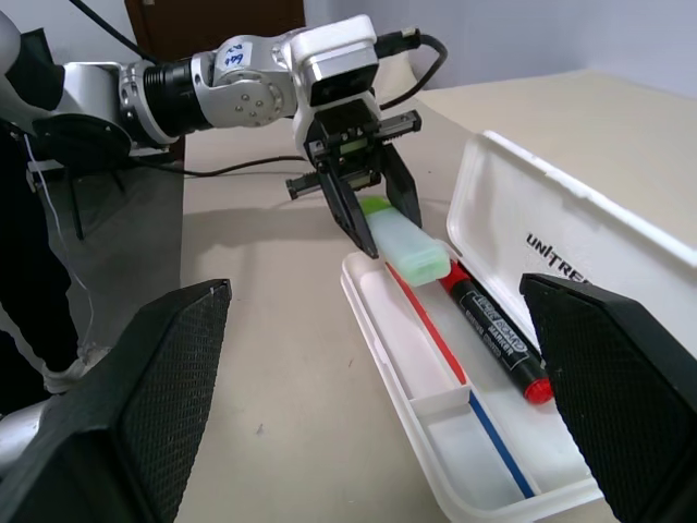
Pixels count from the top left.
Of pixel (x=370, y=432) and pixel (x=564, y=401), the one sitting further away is pixel (x=370, y=432).
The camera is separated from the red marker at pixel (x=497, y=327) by 25.5 centimeters.
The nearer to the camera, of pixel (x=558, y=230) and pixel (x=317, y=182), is pixel (x=558, y=230).
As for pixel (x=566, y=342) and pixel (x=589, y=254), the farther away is pixel (x=589, y=254).
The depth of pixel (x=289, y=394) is 24.7 centimeters.
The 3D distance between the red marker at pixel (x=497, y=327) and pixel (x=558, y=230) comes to 6.6 centimeters.
